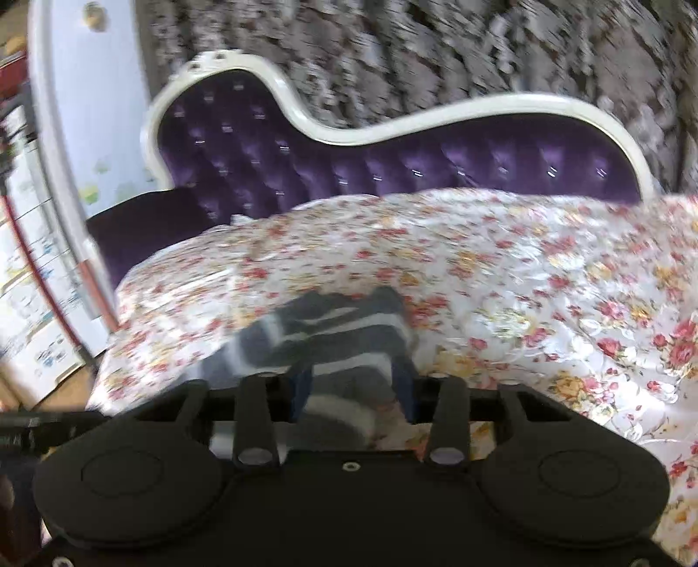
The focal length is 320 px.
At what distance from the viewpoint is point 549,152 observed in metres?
0.493

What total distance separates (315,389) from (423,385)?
11.2cm

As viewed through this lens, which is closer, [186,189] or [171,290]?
[171,290]

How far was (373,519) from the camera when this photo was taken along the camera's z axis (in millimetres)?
42

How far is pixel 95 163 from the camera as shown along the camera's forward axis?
74.5 centimetres

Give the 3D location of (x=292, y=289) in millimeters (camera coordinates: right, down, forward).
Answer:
(-73, 4, 395)

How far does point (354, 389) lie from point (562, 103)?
25.00 inches

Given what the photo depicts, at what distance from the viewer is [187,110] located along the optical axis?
777 mm

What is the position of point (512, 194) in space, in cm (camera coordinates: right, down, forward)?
(30.3, -17.4, 54.9)

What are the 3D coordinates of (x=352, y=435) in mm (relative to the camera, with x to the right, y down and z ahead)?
(0, 79, 160)

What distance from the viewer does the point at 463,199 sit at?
0.579 metres

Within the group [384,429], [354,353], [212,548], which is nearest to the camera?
[212,548]

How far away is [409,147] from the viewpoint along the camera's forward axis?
65.2 centimetres

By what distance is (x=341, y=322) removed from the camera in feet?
0.843

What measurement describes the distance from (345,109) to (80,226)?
869mm

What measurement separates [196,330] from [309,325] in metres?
0.203

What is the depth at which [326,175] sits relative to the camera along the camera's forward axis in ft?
2.582

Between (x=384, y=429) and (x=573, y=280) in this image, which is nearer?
(x=384, y=429)

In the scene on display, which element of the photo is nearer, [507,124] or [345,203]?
[507,124]

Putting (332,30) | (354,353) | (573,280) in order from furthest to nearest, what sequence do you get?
(332,30) > (573,280) > (354,353)

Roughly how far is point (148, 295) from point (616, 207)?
86.9 cm

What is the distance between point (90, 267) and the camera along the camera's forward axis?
773 millimetres

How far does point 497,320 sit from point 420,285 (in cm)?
9.8
